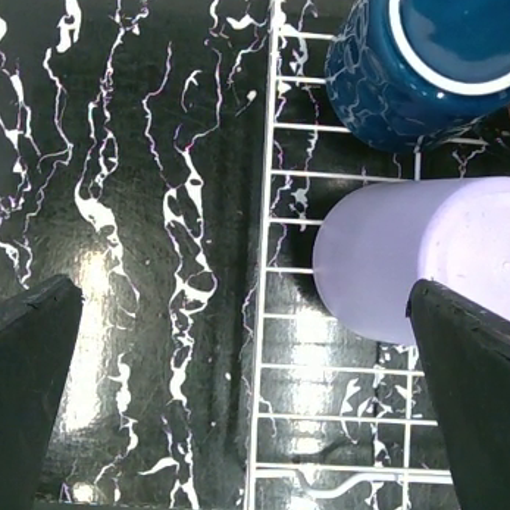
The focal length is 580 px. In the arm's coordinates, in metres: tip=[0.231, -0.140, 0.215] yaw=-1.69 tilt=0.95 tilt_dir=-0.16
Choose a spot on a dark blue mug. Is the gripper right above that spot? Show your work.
Dark blue mug: pixel (447, 37)
Where the gripper would land: (229, 275)
Gap right in the picture ≈ 0.086 m
Gap up in the picture ≈ 0.102 m
Picture right, in the arm's axes = (cos(yaw), sin(yaw)) = (cos(-1.69), sin(-1.69)) = (-0.119, -0.993)
Picture up, in the arm's axes = (-sin(yaw), cos(yaw)) = (0.993, -0.119)
Move = gap right × picture right + gap up × picture up = 0.086 × (-0.119, -0.993) + 0.102 × (0.993, -0.119) = (0.091, -0.098) m
Target = tip + move = (0.231, -0.140) + (0.091, -0.098) = (0.322, -0.238) m
Distance to move = √(0.091² + (-0.098)²) = 0.134 m
Lined up (within 0.02 m)? 0.134 ≥ 0.02, so no
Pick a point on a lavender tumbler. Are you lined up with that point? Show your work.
Lavender tumbler: pixel (496, 238)
Where the gripper would land: (229, 275)
Gap right in the picture ≈ 0.084 m
Gap up in the picture ≈ 0.016 m
Picture right, in the arm's axes = (cos(yaw), sin(yaw)) = (cos(-1.69), sin(-1.69)) = (-0.119, -0.993)
Picture up, in the arm's axes = (-sin(yaw), cos(yaw)) = (0.993, -0.119)
Move = gap right × picture right + gap up × picture up = 0.084 × (-0.119, -0.993) + 0.016 × (0.993, -0.119) = (0.006, -0.085) m
Target = tip + move = (0.231, -0.140) + (0.006, -0.085) = (0.237, -0.225) m
Distance to move = √(0.006² + (-0.085)²) = 0.085 m
Lined up (within 0.02 m)? 0.085 ≥ 0.02, so no
